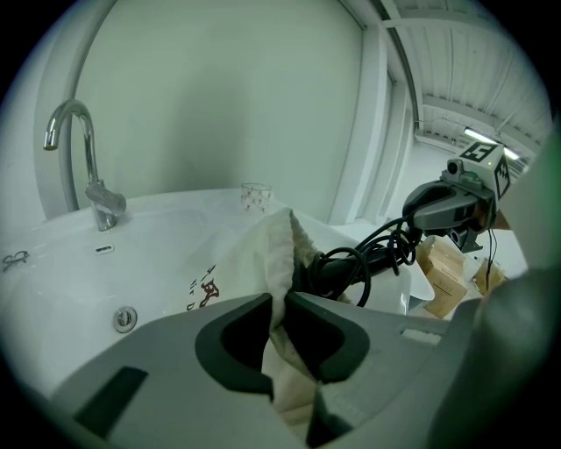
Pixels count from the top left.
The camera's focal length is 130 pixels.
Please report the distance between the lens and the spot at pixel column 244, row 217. 359 millimetres
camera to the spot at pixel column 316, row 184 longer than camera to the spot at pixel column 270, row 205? Yes
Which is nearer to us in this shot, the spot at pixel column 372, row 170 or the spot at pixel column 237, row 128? The spot at pixel column 237, row 128
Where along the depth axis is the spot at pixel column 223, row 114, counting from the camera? 384 millimetres
